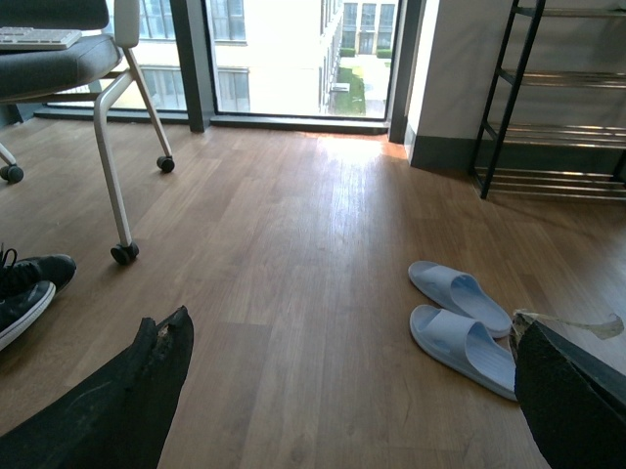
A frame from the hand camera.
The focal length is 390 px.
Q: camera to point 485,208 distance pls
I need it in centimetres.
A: about 111.2 centimetres
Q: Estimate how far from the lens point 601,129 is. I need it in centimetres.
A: about 120.5 centimetres
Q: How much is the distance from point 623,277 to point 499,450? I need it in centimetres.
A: about 57.5 centimetres
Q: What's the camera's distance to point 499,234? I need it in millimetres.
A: about 1001 millimetres
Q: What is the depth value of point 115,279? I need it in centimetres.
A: about 84.2 centimetres
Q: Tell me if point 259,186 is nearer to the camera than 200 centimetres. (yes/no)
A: yes
